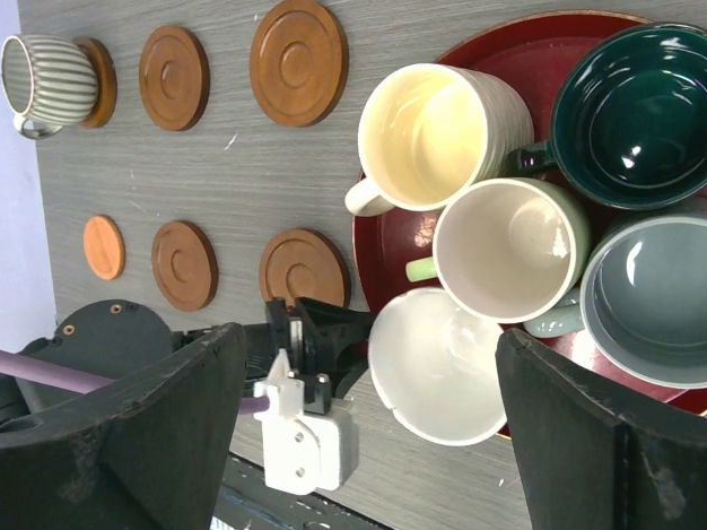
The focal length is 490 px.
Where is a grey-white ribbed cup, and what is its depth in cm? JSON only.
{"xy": [49, 77], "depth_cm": 54.4}
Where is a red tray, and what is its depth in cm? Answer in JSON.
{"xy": [527, 50], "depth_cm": 34.1}
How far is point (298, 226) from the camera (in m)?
0.485
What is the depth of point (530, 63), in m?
0.342
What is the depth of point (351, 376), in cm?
35.1
